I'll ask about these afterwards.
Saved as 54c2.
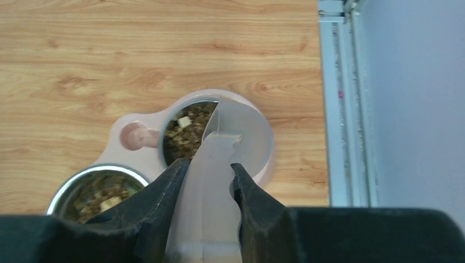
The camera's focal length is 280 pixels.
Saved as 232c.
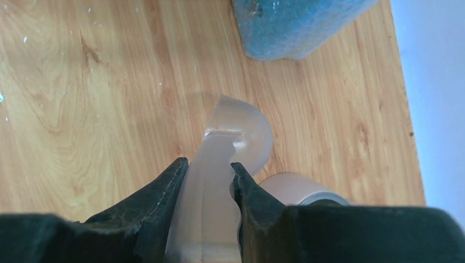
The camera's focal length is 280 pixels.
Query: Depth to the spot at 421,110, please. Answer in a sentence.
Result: From where the picture was taken, the spot at 421,110 is about 51.8 centimetres away.
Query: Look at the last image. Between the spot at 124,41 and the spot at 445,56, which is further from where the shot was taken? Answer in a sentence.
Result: When the spot at 445,56 and the spot at 124,41 are compared by camera distance, the farther is the spot at 445,56.
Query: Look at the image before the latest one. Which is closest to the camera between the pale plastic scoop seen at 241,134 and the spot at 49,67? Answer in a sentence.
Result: In the comparison between the pale plastic scoop seen at 241,134 and the spot at 49,67, the closer to the camera is the pale plastic scoop seen at 241,134.
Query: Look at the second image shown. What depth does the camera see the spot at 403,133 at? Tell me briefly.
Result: The spot at 403,133 is at a depth of 49.1 centimetres.
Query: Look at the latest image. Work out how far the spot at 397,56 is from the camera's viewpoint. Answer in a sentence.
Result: Seen from the camera, the spot at 397,56 lies at a depth of 50.1 centimetres.
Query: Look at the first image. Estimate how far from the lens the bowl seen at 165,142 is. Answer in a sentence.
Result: Seen from the camera, the bowl seen at 165,142 lies at a depth of 32.9 centimetres.
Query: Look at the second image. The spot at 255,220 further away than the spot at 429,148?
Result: no
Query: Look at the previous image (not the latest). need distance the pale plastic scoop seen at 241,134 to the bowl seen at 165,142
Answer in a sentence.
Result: The distance separating the pale plastic scoop seen at 241,134 and the bowl seen at 165,142 is roughly 17.1 centimetres.
